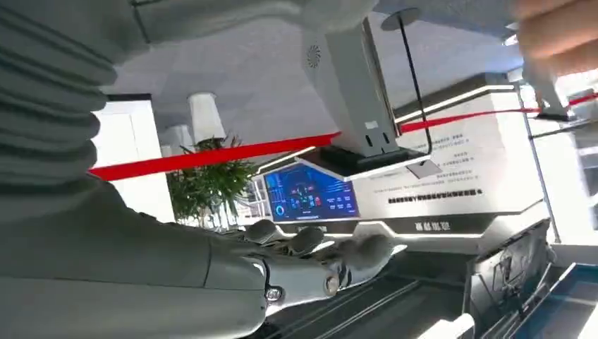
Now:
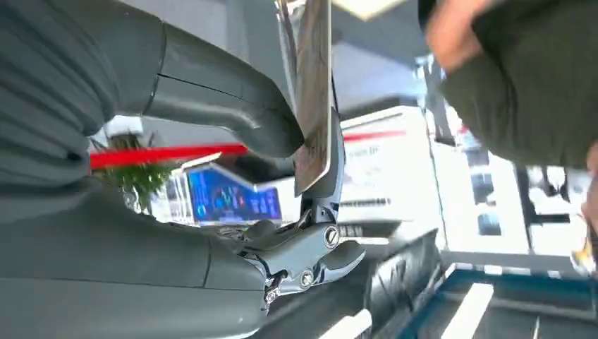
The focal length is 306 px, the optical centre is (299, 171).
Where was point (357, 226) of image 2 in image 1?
[444, 220]
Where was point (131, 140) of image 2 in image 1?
[216, 145]
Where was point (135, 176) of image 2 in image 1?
[221, 178]
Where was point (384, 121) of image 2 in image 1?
[469, 101]
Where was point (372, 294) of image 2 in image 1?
[473, 295]
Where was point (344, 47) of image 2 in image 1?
[419, 25]
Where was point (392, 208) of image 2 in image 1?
[484, 200]
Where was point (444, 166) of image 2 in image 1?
[548, 148]
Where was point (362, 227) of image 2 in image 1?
[449, 221]
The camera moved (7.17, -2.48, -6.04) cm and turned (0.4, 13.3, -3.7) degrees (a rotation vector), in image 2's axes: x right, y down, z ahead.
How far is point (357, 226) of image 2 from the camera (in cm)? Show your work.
Match in image 1: (444, 220)
Lens distortion: small
Corrected for the turn = (444, 220) rotated by (-0.4, -13.3, 3.7) degrees = (361, 225)
Disparity in x = 361 - 357 = 4 px, too small to triangulate
Depth by eye ≈ 610.9 cm
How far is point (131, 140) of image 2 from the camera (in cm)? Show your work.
Match in image 1: (216, 145)
Lens distortion: small
Corrected for the turn = (216, 145) rotated by (-0.4, -13.3, 3.7) degrees = (135, 136)
Disparity in x = 135 - 131 = 4 px, too small to triangulate
Depth by eye ≈ 264.7 cm
